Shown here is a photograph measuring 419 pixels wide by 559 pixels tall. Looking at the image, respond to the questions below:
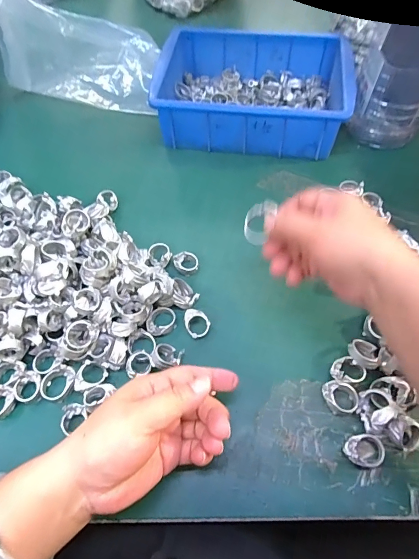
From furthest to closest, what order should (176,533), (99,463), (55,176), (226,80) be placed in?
1. (226,80)
2. (55,176)
3. (176,533)
4. (99,463)

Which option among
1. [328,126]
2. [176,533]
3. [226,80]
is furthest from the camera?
[226,80]

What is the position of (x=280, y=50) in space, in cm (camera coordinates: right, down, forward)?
(10.0, -32.4, 51.1)

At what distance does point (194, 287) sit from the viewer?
38.0 centimetres

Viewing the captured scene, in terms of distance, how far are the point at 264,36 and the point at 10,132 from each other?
1.274 ft

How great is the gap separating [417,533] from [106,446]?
1.165 ft

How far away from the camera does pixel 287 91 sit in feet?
1.609

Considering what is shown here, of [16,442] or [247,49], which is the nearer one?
[16,442]

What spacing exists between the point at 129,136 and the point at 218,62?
17.4 cm

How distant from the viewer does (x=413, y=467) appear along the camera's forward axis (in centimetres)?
29.2

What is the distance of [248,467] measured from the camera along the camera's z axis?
294mm

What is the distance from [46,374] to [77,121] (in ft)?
1.269

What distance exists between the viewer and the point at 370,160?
0.469 metres

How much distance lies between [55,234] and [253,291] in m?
0.219

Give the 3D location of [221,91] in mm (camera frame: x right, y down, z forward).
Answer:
(17, -263, 505)

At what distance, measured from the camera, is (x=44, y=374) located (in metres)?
0.324

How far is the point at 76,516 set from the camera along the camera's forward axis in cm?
22.6

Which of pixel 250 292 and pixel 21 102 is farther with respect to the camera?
pixel 21 102

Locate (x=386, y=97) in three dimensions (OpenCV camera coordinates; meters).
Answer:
(0.225, -0.232, 0.459)

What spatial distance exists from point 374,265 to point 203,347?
17.4cm

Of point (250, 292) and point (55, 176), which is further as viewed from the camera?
point (55, 176)

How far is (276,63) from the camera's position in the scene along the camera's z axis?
0.524 meters

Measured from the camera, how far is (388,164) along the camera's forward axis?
46.4 centimetres
